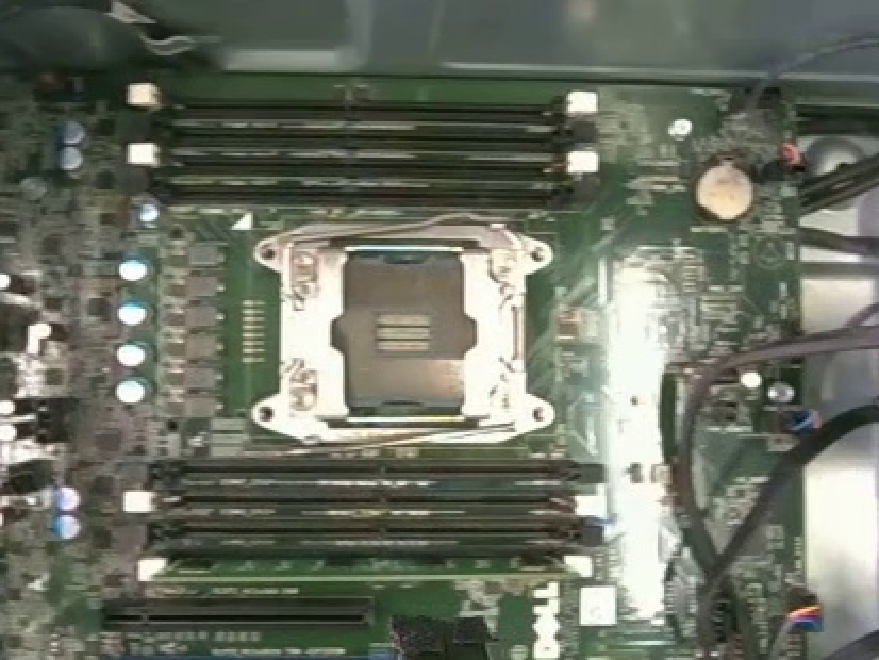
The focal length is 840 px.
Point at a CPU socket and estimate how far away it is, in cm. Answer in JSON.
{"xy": [399, 316], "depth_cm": 29.5}
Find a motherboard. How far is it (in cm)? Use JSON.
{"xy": [343, 352], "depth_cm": 29.3}
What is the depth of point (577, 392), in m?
0.30
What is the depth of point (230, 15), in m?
0.26
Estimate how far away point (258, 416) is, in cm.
29.3
